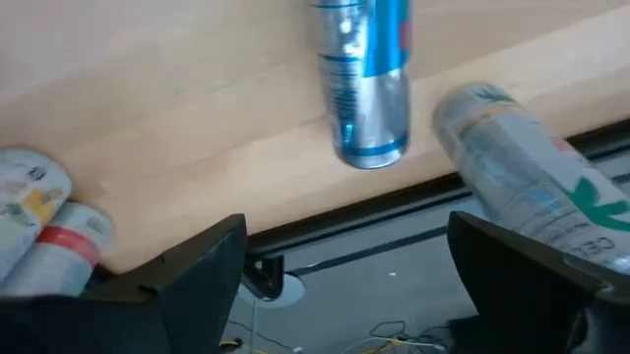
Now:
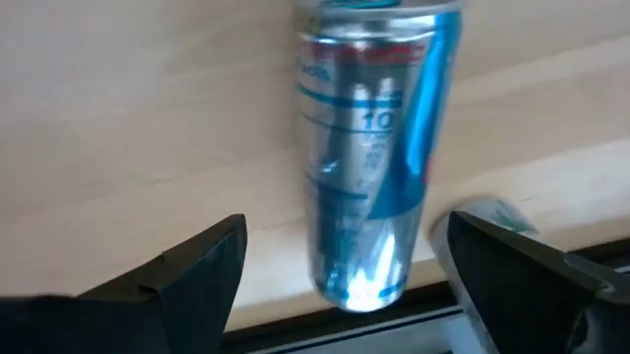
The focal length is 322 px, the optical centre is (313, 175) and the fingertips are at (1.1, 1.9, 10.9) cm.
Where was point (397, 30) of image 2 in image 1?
out of view
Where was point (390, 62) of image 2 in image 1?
out of view
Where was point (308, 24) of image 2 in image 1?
out of view
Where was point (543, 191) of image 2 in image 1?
[528, 75]
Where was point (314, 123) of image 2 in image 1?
[319, 8]
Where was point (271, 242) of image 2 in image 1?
[305, 140]
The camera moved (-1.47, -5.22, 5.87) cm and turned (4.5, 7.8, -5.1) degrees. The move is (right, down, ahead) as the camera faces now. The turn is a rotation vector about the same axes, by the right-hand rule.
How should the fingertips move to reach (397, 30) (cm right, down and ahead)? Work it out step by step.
Match in image 1: out of view, so can't triangulate
Estimated depth ~ 10.2 cm
Right of the camera = (x - centre x) * depth / focal length = (397 - 313) * 10.2 / 322 = 2.7 cm
Down from the camera = (y - centre y) * depth / focal length = (30 - 175) * 10.2 / 322 = -4.6 cm
Offset = (right, down, depth) - fingertips = (2.7, -4.6, 10.2) - (1.1, 1.9, 10.9) = (1.6, -6.5, -0.7) cm
If I closed now, would that point be between the fingertips? no
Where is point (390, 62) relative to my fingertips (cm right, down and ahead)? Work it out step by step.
Match in image 1: out of view, so can't triangulate
Estimated depth ~ 10.6 cm
Right of the camera = (x - centre x) * depth / focal length = (390 - 313) * 10.6 / 322 = 2.5 cm
Down from the camera = (y - centre y) * depth / focal length = (62 - 175) * 10.6 / 322 = -3.7 cm
Offset = (right, down, depth) - fingertips = (2.5, -3.7, 10.6) - (1.1, 1.9, 10.9) = (1.4, -5.6, -0.3) cm
If I closed now, would that point be between the fingertips? no
